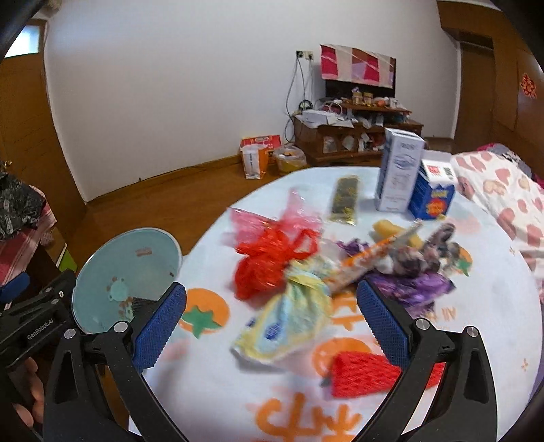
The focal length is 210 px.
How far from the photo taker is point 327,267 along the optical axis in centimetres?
17.9

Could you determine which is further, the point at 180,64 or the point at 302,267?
the point at 180,64

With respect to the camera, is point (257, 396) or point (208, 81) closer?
point (257, 396)

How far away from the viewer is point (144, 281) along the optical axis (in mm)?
380

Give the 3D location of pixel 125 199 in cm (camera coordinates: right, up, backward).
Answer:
(-139.3, 22.9, -169.2)

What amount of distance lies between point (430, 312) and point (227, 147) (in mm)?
1991

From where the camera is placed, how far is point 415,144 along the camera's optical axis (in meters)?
0.229

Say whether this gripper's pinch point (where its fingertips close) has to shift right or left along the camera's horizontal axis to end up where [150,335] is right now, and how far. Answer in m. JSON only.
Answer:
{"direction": "left", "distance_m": 0.048}

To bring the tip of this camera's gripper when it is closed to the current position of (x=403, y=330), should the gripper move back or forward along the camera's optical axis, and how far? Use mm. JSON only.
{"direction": "back", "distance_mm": 69}

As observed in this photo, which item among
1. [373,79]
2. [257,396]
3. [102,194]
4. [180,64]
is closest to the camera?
[257,396]

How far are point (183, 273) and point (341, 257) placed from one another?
0.183 m

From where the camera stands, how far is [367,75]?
5.029ft

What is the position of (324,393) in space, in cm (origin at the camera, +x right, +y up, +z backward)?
(4.7, -14.3, -12.9)

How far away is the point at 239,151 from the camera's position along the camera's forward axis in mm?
1943

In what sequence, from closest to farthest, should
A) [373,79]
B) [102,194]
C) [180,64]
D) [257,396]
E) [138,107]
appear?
[257,396] → [180,64] → [138,107] → [373,79] → [102,194]

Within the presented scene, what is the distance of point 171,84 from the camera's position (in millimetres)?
1354

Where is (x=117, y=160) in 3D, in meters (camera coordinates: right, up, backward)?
(-1.479, 0.614, -1.589)

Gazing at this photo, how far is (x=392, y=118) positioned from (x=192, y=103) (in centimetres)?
197.9

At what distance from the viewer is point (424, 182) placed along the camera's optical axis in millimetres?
249

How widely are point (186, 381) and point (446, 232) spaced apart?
0.978 feet

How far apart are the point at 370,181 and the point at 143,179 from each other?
6.806ft

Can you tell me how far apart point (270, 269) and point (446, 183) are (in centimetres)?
29.7

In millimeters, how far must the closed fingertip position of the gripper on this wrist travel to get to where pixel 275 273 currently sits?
56

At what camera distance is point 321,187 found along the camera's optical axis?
363mm

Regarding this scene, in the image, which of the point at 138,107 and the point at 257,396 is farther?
the point at 138,107

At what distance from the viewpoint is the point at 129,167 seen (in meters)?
1.678

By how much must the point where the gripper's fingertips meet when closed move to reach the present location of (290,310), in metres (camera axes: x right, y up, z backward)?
(0.016, -0.032, -0.026)
